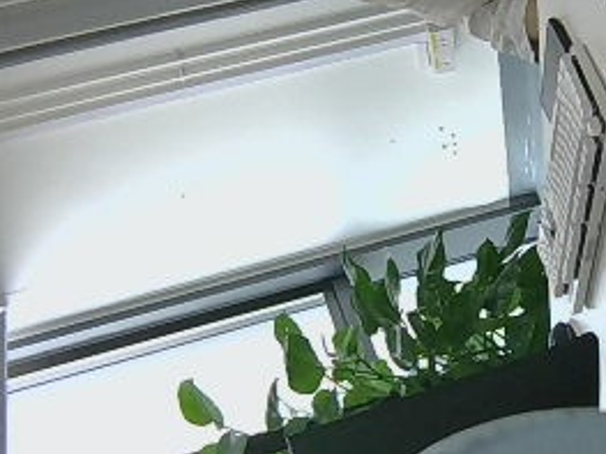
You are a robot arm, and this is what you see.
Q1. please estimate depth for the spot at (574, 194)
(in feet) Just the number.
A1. 4.3

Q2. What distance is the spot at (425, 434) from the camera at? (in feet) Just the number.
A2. 3.4

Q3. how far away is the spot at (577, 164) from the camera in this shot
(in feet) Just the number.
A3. 4.2

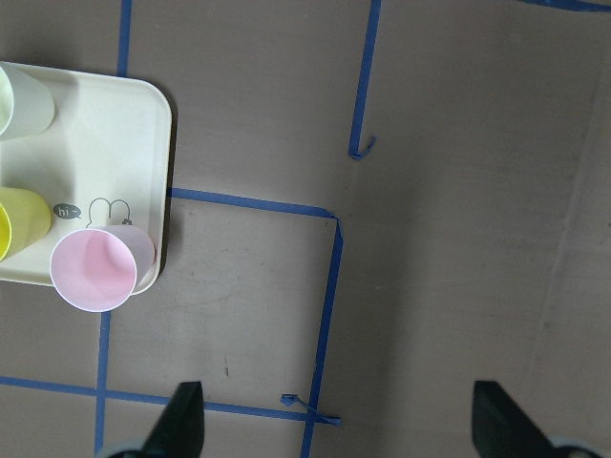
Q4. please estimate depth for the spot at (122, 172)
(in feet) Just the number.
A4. 1.5

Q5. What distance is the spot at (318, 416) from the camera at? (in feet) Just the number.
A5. 1.7

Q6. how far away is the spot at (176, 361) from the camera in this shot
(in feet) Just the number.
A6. 1.6

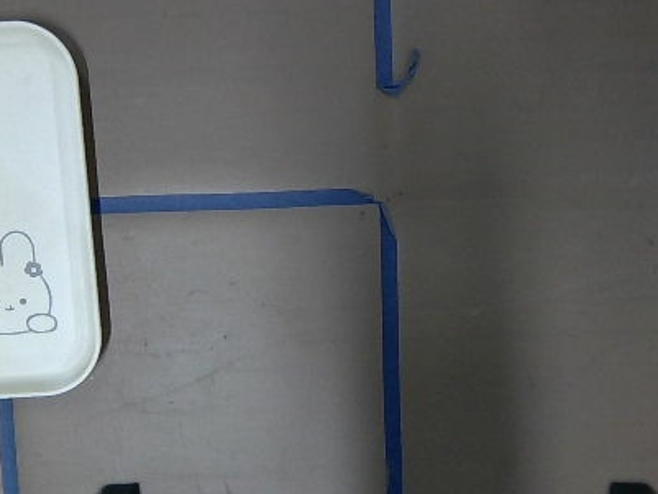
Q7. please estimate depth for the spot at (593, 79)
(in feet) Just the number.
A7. 1.5

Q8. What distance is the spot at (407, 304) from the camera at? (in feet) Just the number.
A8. 1.5

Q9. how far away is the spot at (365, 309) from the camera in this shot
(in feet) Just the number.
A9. 1.5

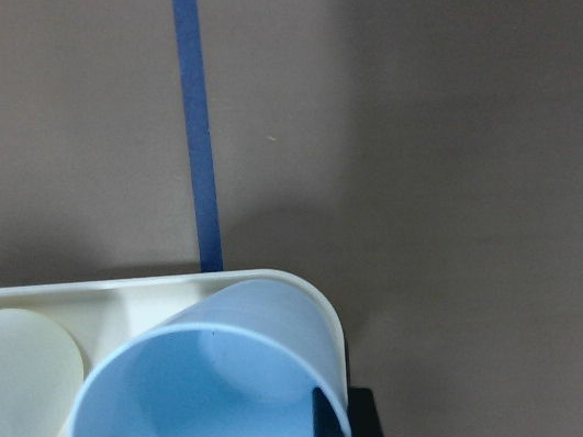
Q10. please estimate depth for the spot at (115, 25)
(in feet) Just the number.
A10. 0.7

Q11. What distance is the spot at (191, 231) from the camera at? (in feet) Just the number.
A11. 0.7

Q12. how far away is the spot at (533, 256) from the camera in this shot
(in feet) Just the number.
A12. 0.7

